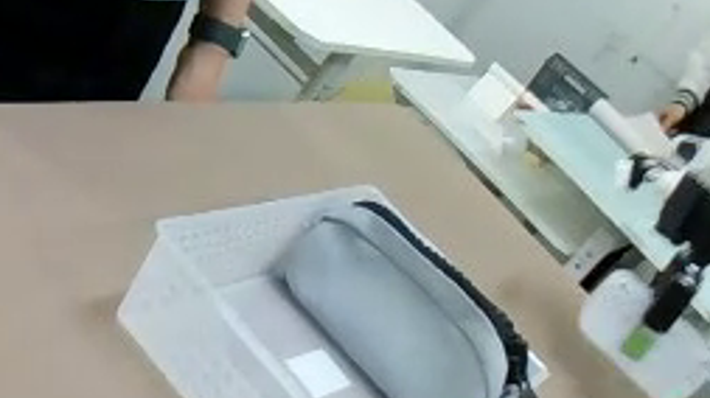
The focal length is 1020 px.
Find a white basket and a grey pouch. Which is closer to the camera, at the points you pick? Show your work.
White basket: at (209, 309), depth ≈ 58.0 cm
Grey pouch: at (408, 318), depth ≈ 72.3 cm
Compare the depths: 58.0 < 72.3
Answer: white basket
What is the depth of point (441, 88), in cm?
222.7
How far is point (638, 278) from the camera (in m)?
0.957
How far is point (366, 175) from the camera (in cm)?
102.1
